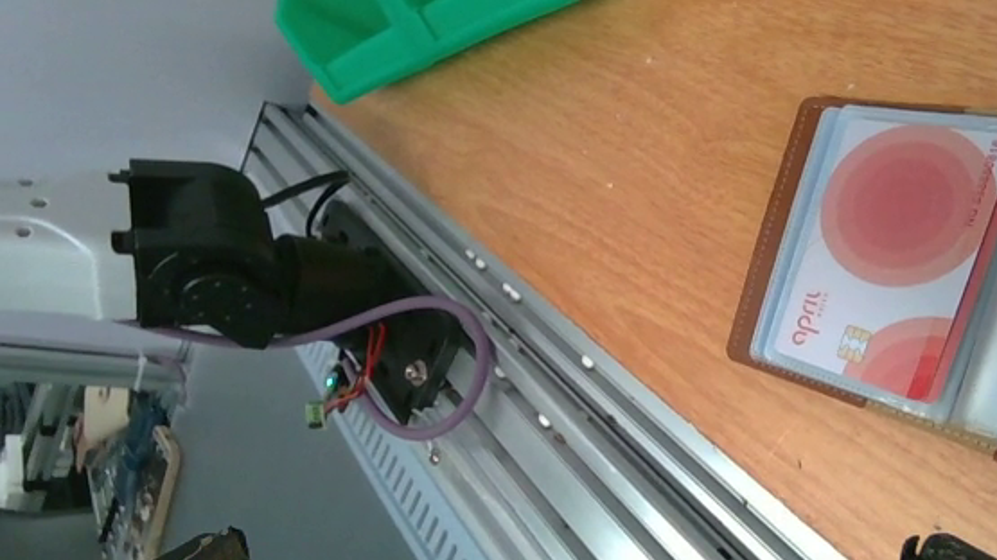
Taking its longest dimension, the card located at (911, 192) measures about 89 mm.
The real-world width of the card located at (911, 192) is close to 61 mm.
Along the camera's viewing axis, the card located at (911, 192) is 226 mm out.
